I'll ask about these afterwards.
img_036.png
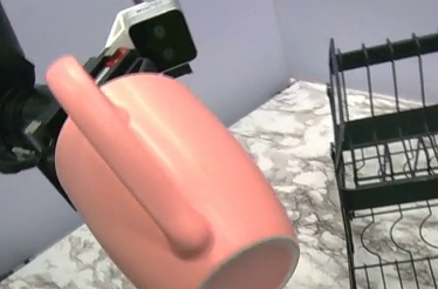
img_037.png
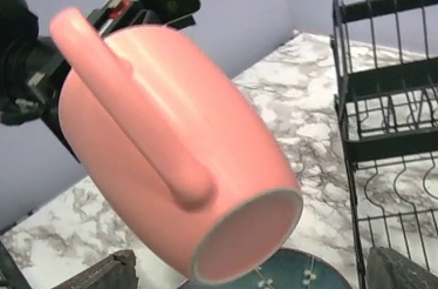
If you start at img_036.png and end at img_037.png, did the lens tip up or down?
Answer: Down
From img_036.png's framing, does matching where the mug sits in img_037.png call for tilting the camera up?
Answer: No
